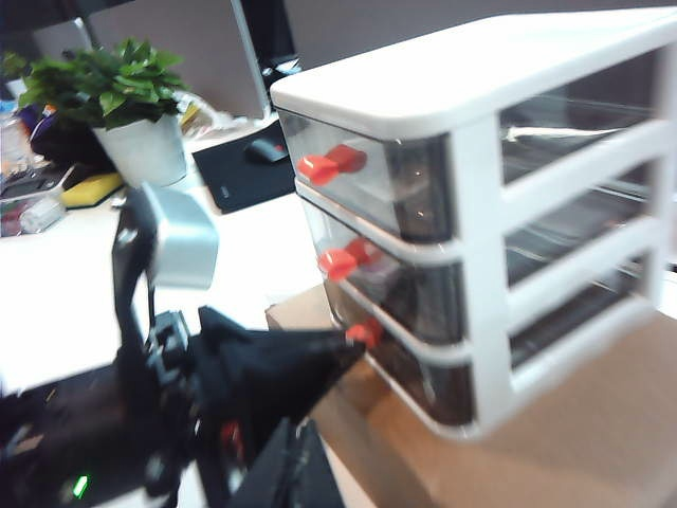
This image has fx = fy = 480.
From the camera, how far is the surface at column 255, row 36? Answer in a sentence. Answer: The distance from the camera to the surface at column 255, row 36 is 120.5 cm.
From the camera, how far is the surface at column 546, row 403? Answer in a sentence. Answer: The distance from the camera to the surface at column 546, row 403 is 23.7 cm.
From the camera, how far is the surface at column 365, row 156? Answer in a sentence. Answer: The distance from the camera to the surface at column 365, row 156 is 19.2 cm.
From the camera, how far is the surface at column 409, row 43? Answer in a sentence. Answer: The distance from the camera to the surface at column 409, row 43 is 27.5 cm.
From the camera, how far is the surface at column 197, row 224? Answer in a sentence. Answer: The distance from the camera to the surface at column 197, row 224 is 17.6 cm.
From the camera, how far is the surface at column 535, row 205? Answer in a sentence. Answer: The distance from the camera to the surface at column 535, row 205 is 19.2 cm.
